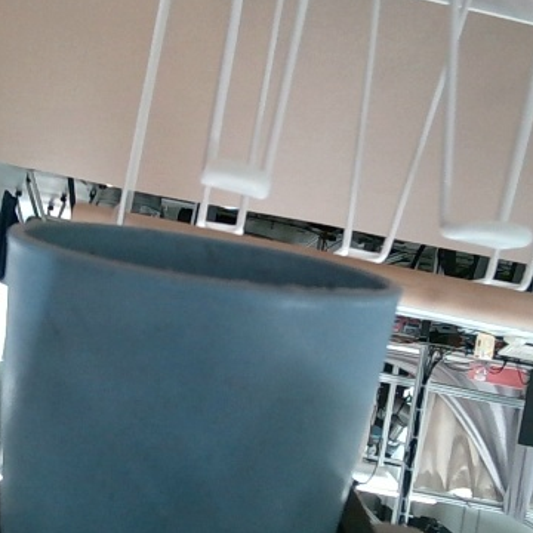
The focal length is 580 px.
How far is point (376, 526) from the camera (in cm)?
11.9
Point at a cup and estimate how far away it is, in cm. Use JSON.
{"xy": [194, 428], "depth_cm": 8.3}
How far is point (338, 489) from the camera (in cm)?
10.2
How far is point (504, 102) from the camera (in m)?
0.410
